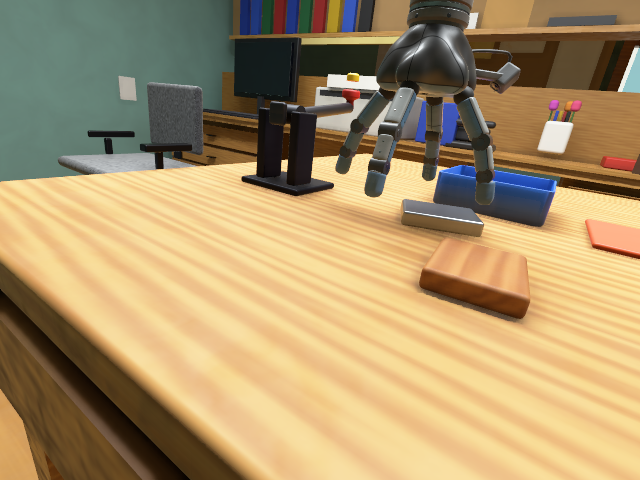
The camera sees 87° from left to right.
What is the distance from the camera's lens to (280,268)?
257 millimetres

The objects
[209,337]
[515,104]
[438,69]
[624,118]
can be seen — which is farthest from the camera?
[515,104]

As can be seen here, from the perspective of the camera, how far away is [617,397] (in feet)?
0.539

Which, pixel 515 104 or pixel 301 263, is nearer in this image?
pixel 301 263

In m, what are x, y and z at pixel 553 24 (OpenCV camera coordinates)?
(1.508, -1.392, 2.195)

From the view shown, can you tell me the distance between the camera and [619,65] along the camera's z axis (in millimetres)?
2609

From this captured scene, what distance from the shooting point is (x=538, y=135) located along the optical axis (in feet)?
7.399

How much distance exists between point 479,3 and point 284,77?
5.094ft

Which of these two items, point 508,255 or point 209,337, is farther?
point 508,255

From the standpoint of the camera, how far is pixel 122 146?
3.309 meters

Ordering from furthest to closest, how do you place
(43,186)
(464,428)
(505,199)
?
(505,199), (43,186), (464,428)

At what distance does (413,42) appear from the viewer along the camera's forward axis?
0.328 meters

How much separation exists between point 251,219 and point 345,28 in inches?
126.03

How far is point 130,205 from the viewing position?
0.360 meters

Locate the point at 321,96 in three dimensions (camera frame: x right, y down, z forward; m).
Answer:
(0.011, -1.065, 2.522)

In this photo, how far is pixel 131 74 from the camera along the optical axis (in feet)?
10.480

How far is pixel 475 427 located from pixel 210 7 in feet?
14.838

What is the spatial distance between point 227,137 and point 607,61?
3.122m

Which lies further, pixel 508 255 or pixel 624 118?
pixel 624 118

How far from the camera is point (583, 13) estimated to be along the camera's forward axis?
2.133m

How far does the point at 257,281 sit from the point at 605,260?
14.27 inches

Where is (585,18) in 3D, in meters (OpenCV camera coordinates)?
(1.644, -1.372, 2.105)

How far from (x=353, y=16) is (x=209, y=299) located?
131.81 inches
